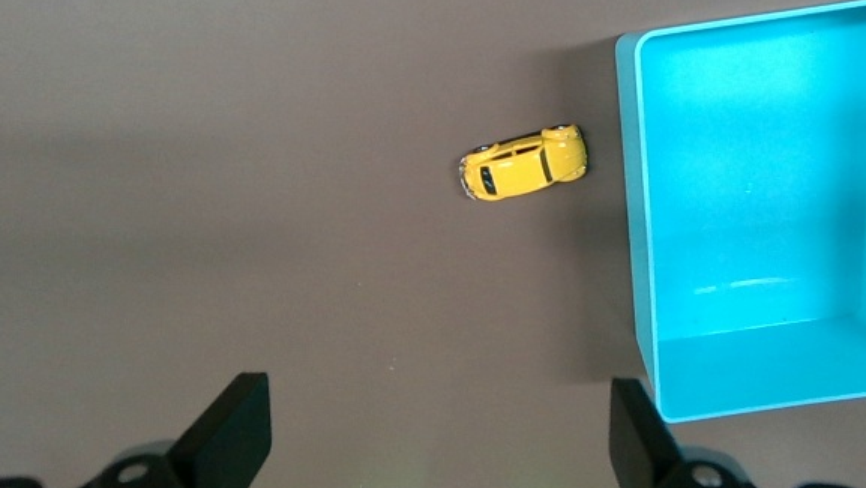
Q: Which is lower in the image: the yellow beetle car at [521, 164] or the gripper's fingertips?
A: The gripper's fingertips are lower in the image.
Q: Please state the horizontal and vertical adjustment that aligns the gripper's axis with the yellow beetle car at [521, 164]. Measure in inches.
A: You'd move 1.8 inches right and 1.3 inches up.
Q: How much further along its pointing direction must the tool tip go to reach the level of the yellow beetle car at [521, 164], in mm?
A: Roughly 326 millimeters.
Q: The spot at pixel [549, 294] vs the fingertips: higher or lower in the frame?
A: The spot at pixel [549, 294] is higher in the frame.
